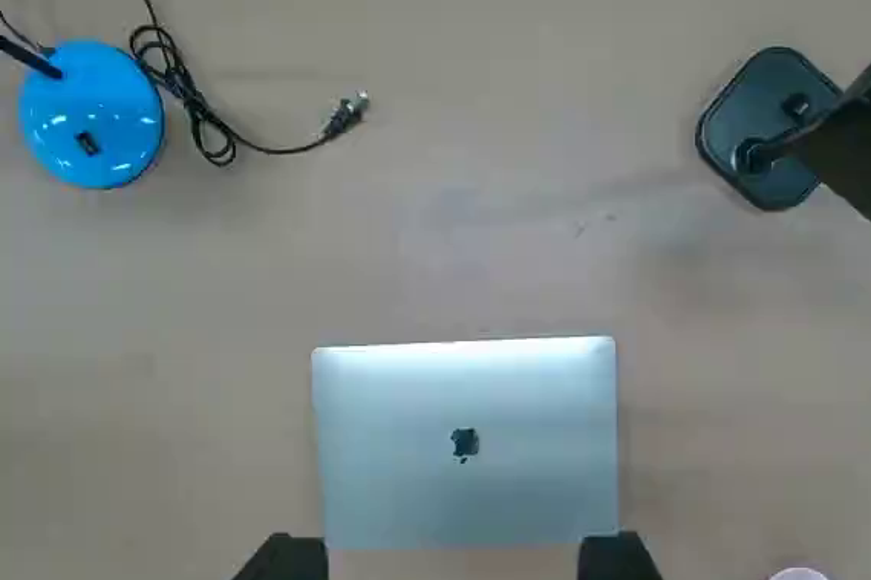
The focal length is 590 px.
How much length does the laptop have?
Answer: approximately 0.301 metres
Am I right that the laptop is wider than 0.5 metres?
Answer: no
